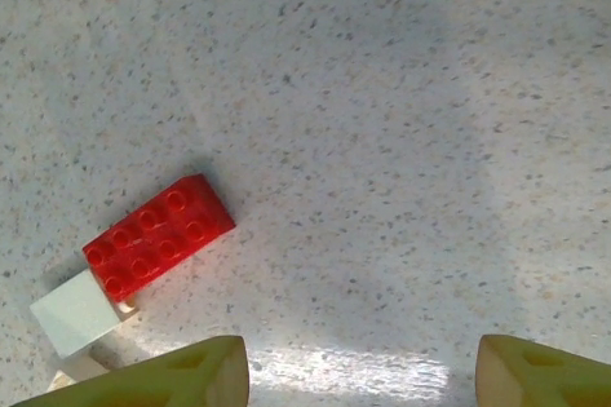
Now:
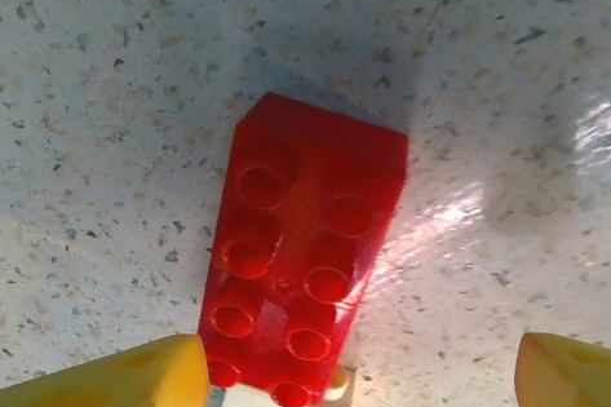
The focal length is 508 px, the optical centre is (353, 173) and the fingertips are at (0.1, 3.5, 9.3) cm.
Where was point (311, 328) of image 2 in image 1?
[146, 263]
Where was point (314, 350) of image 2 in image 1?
[140, 273]
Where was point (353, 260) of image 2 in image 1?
[182, 249]
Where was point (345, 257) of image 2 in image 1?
[181, 246]
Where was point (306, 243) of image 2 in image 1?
[172, 231]
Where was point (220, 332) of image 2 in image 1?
[111, 241]
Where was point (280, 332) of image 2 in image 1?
[133, 256]
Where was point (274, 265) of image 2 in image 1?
[154, 229]
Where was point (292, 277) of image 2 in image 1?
[156, 239]
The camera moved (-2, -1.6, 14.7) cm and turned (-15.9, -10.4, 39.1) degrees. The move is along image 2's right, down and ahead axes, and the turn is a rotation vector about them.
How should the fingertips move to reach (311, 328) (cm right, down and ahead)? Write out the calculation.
Match in image 1: (146, 263)
Lens distortion: small
Without the rotation = (146, 263) rotated by (15.9, 10.4, -39.1) degrees = (296, 203)
Parallax in y = 203 - 328 = -125 px
Pixels from centre = 203 - 173 = 30 px
Depth = (focal length × move down - pixels from centre × move ahead) / parallax = (508 × (-1.6) - 30 × 14.7) / (-125) = (-812.8 - 441) / (-125) = -1253.8 / (-125) = 10.0 cm
Right of the camera = (x - centre x) × depth / focal length = (311 - 353) × 10.0 / 508 = -0.8 cm
Down from the camera = (y - centre y) × depth / focal length = (328 - 173) × 10.0 / 508 = 3.1 cm
Offset = (right, down, depth) - fingertips = (-0.8, 3.1, 10.0) - (0.1, 3.5, 9.3) = (-0.9, -0.4, 0.7) cm
Between the fingers? maybe
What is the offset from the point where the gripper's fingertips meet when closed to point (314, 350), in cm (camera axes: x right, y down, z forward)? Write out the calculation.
Match in image 1: (140, 273)
Lens distortion: small
Without the rotation = (140, 273) rotated by (15.9, 10.4, -39.1) degrees = (298, 212)
Parallax in y = 212 - 350 = -138 px
Pixels from centre = 212 - 173 = 39 px
Depth = (focal length × move down - pixels from centre × move ahead) / parallax = (508 × (-1.6) - 39 × 14.7) / (-138) = (-812.8 - 573.3) / (-138) = -1386.1 / (-138) = 10.0 cm
Right of the camera = (x - centre x) × depth / focal length = (314 - 353) × 10.0 / 508 = -0.8 cm
Down from the camera = (y - centre y) × depth / focal length = (350 - 173) × 10.0 / 508 = 3.5 cm
Offset = (right, down, depth) - fingertips = (-0.8, 3.5, 10.0) - (0.1, 3.5, 9.3) = (-0.9, 0.0, 0.7) cm
Between the fingers? maybe
